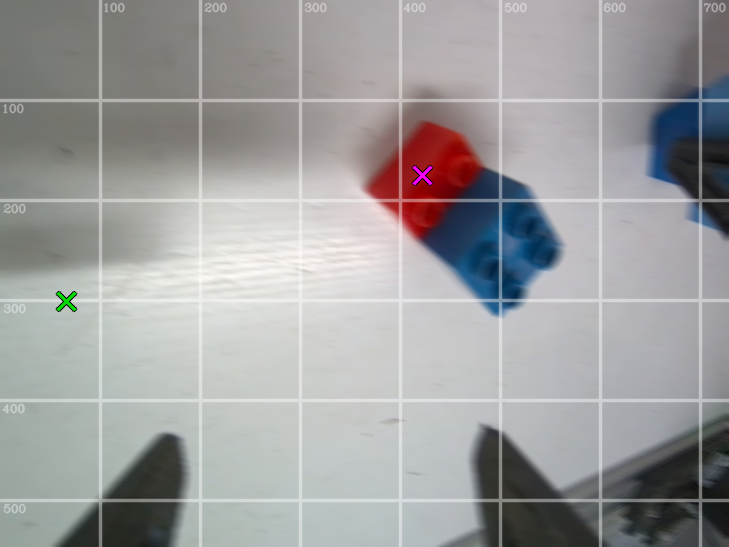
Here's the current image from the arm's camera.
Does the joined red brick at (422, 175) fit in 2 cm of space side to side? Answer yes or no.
No
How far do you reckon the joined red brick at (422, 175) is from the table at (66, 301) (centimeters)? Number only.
10.9
